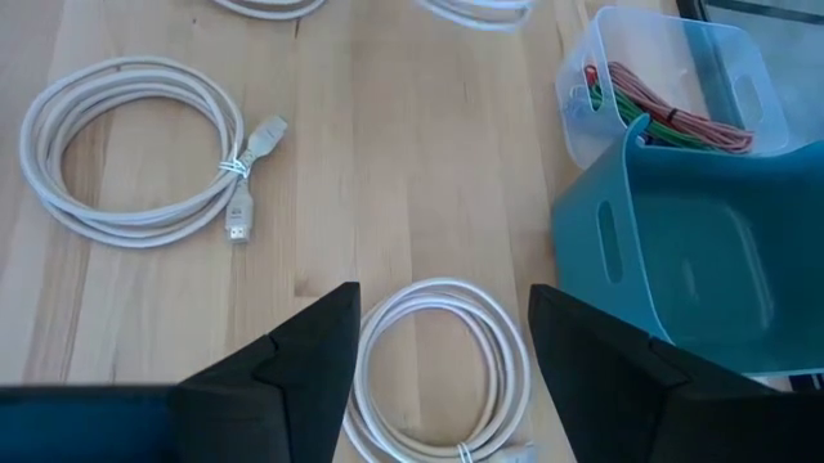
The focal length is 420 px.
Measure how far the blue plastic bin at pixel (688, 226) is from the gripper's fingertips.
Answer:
about 41.8 centimetres
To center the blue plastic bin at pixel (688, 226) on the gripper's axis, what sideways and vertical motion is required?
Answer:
right: 27.3 centimetres, down: 9.1 centimetres
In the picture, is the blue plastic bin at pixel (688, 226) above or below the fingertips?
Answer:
above
